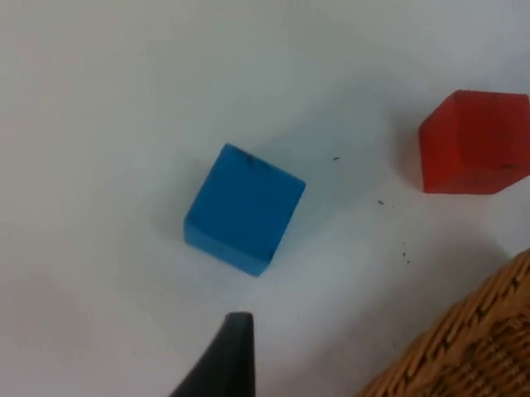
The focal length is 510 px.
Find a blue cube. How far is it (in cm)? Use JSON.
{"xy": [242, 210], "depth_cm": 26.3}
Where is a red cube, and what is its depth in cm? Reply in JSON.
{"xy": [475, 136], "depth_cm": 29.4}
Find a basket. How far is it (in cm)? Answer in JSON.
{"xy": [474, 353], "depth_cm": 9.6}
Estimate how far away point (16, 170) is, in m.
0.303
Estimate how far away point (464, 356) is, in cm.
9.5
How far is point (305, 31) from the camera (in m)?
0.360
